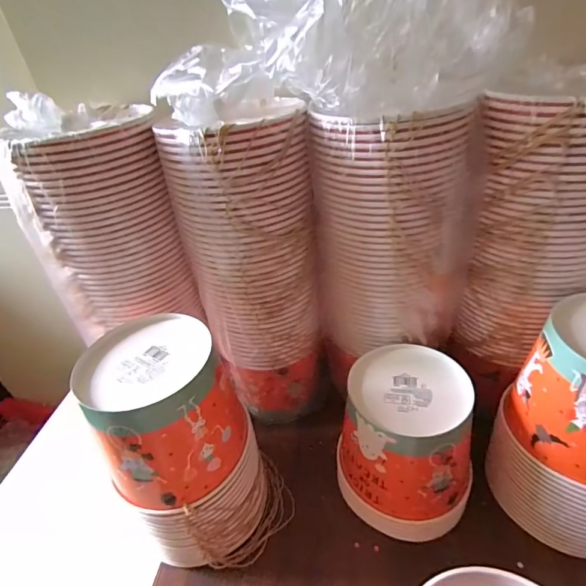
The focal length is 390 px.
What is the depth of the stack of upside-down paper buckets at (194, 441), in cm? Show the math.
Edges: (120, 325), (241, 567)
True size ≈ 30.7 cm
Size in the image = √((241 − 120)² + (567 − 325)²) = 271 px
Distance from the camera = focal length × true size / size in the image = 390 × 30.7 / 271 = 44.2 cm
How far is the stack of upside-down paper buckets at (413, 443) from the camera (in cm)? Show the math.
Edges: (405, 344), (405, 541)
True size ≈ 23.4 cm
Size in the image = 541 − 344 = 197 px
Distance from the camera = focal length × true size / size in the image = 390 × 23.4 / 197 = 46.3 cm
